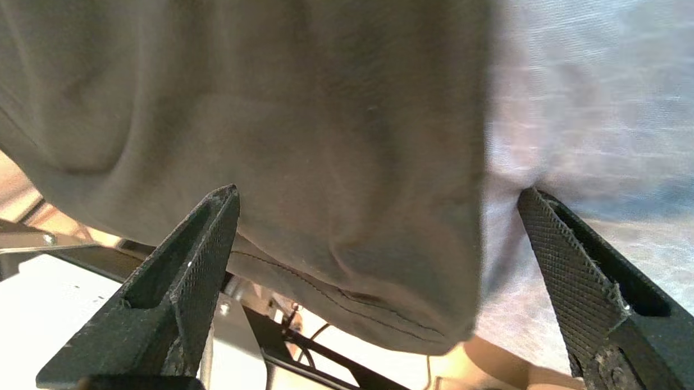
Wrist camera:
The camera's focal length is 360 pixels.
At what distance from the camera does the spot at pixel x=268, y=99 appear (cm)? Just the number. 14.0
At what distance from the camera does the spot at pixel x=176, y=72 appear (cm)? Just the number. 15.5
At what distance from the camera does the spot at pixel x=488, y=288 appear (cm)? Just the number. 13.2
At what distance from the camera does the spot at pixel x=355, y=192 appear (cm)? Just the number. 13.7
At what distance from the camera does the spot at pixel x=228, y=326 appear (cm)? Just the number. 28.1
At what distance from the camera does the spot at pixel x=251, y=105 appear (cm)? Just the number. 14.6
